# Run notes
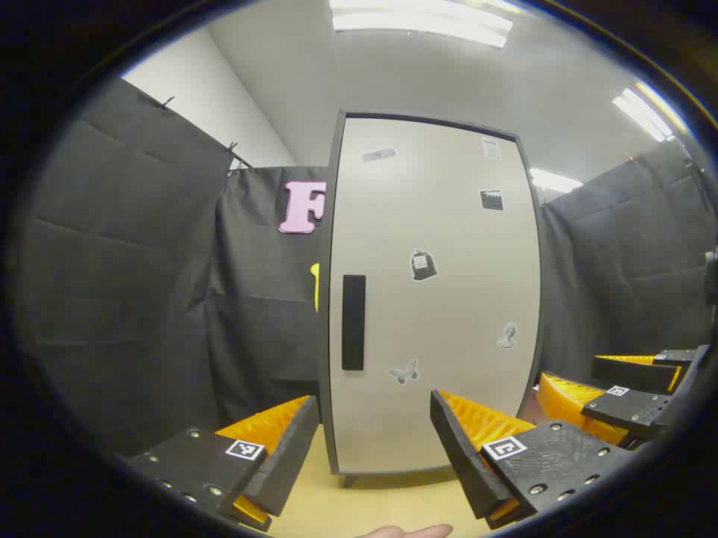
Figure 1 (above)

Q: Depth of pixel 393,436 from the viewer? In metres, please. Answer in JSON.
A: {"result_m": 0.344}
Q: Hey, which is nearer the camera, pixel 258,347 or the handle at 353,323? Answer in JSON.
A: {"result": "handle at 353,323"}
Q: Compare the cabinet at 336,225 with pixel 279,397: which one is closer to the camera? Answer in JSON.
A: {"result": "cabinet at 336,225"}
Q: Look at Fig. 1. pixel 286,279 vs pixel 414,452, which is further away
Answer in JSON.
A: {"result": "pixel 286,279"}
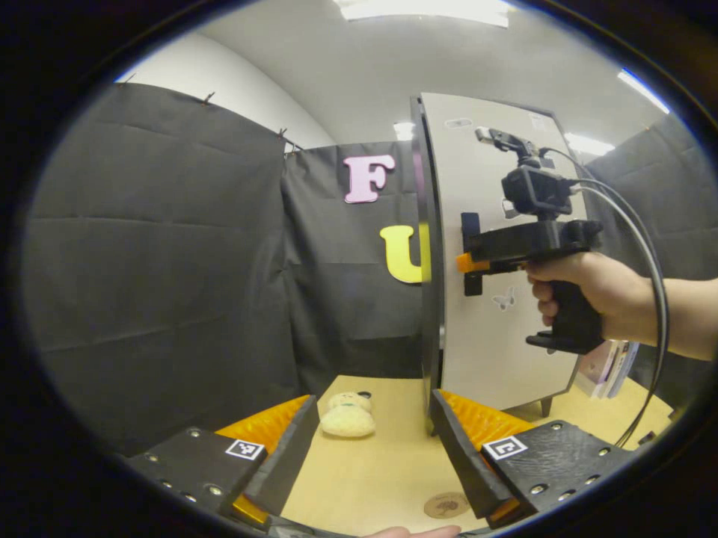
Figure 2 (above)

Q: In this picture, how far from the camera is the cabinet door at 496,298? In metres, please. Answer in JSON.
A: {"result_m": 0.431}
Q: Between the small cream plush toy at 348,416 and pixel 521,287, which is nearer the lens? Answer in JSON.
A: {"result": "pixel 521,287"}
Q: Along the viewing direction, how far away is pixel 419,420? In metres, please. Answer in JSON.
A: {"result_m": 0.657}
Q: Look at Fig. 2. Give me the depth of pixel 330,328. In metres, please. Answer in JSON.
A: {"result_m": 1.222}
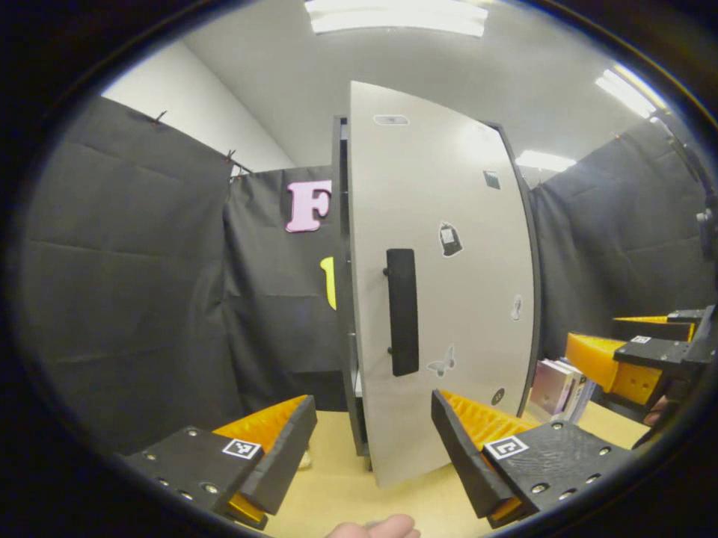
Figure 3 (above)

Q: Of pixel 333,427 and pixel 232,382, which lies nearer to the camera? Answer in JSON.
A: {"result": "pixel 333,427"}
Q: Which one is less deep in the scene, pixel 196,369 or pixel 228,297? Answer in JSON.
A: {"result": "pixel 196,369"}
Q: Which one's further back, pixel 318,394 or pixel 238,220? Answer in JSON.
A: {"result": "pixel 238,220"}
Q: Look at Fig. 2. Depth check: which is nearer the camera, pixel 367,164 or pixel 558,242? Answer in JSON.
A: {"result": "pixel 558,242"}
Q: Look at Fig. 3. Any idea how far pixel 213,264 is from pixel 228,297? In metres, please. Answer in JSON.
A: {"result_m": 0.216}
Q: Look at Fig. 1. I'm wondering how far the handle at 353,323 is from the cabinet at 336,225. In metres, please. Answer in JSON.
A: {"result_m": 0.179}
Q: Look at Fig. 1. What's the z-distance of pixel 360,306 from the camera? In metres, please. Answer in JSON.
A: {"result_m": 0.342}
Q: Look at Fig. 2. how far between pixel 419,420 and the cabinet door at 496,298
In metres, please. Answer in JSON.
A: {"result_m": 0.582}
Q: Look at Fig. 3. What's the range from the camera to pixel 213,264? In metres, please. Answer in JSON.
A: {"result_m": 1.131}
